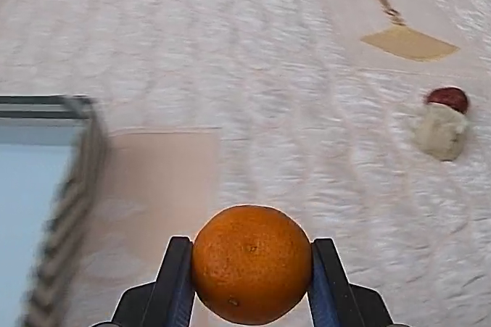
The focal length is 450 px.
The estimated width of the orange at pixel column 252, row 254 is 1.2 inches.
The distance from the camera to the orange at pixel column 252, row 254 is 4.1 inches.
